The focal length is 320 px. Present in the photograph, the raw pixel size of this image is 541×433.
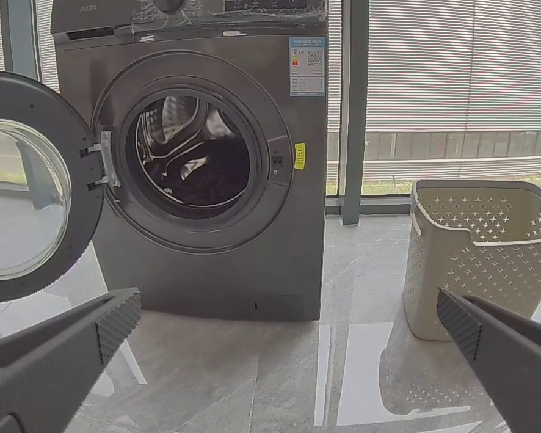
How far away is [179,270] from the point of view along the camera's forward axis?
2.605 ft

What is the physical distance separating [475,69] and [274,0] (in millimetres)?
1008

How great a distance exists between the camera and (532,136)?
3.779ft

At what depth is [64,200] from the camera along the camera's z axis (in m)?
0.596

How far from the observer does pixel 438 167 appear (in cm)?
125.5

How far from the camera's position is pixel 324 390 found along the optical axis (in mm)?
686

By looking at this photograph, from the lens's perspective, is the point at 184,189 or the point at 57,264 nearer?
the point at 57,264

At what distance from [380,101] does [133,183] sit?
926 millimetres

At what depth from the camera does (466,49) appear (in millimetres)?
984

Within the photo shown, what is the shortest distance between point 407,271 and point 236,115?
614mm

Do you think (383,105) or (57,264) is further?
(383,105)

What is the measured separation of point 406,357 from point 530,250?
0.375m

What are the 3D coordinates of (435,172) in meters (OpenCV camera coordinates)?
(0.713, -0.165, 1.273)

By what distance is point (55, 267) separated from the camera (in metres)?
0.600

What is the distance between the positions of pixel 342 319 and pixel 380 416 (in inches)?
11.42

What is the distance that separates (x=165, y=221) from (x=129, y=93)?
0.300 meters

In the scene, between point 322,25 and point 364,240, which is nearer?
point 322,25

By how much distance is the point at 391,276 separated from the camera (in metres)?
0.996

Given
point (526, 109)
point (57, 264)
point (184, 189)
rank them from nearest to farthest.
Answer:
point (57, 264) < point (184, 189) < point (526, 109)

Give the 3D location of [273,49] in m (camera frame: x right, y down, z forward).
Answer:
(0.004, -0.295, 0.512)

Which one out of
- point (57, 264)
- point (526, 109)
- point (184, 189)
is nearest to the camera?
point (57, 264)

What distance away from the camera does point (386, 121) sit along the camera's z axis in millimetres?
1161

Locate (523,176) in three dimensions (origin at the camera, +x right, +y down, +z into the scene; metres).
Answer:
(1.198, -0.123, 1.258)
